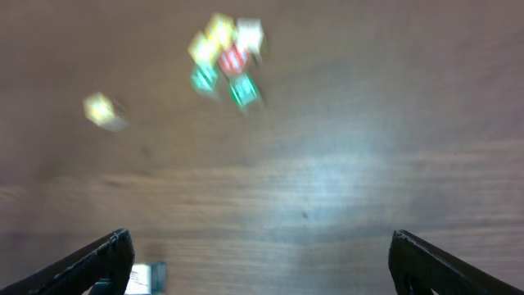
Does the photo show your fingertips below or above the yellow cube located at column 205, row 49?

Below.

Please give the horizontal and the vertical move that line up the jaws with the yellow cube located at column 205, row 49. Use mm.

Left by 71 mm; up by 43 mm.

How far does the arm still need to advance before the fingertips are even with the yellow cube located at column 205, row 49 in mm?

282 mm.

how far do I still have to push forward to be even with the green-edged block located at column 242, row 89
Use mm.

234 mm.

